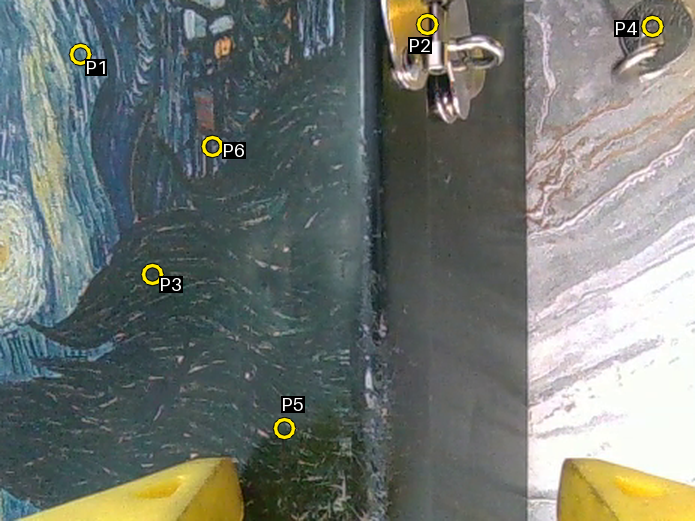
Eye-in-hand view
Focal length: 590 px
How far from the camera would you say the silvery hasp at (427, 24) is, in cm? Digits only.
9.0
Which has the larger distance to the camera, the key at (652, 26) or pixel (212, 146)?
key at (652, 26)
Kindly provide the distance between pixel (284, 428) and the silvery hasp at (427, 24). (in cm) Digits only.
6.6
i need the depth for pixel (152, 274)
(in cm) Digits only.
10.9
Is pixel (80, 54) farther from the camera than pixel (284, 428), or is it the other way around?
pixel (80, 54)
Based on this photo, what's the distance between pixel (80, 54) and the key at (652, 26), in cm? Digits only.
12.7
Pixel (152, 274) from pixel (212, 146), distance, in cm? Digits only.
2.7
